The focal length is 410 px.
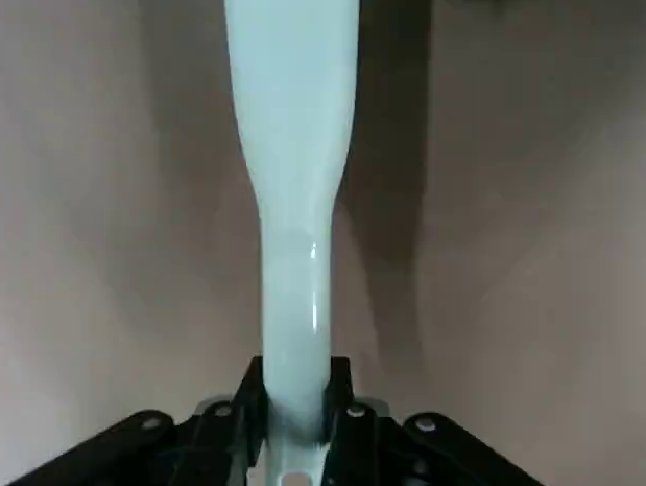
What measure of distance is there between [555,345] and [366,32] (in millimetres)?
187

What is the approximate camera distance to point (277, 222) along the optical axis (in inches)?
5.00

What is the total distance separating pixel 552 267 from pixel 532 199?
0.039 m

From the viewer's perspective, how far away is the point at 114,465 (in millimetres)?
90

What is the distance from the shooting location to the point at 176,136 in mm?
182

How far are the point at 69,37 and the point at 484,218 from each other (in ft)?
0.645

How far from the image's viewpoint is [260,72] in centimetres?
11.5

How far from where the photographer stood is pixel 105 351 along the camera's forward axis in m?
0.248

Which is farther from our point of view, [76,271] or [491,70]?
[76,271]

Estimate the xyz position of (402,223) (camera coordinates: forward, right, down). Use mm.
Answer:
(194, 38, -9)

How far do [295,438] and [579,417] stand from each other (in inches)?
7.94

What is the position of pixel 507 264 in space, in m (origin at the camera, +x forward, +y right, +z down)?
(0.199, 0.091, 0.011)

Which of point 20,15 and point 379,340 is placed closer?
point 20,15

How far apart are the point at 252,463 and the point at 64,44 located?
0.588 ft

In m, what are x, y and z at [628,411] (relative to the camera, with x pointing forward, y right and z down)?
(0.239, 0.183, 0.101)

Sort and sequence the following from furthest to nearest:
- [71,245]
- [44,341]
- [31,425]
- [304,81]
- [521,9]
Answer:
1. [31,425]
2. [44,341]
3. [71,245]
4. [521,9]
5. [304,81]

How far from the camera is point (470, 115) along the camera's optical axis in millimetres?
170

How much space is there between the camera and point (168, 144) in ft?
0.605

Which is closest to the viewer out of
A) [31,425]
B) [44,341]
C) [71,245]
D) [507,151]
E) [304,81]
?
[304,81]

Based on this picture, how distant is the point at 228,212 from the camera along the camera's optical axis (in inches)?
7.79

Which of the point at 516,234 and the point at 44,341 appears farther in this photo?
the point at 44,341

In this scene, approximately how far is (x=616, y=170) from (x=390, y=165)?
0.321 feet

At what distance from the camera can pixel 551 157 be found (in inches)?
6.88
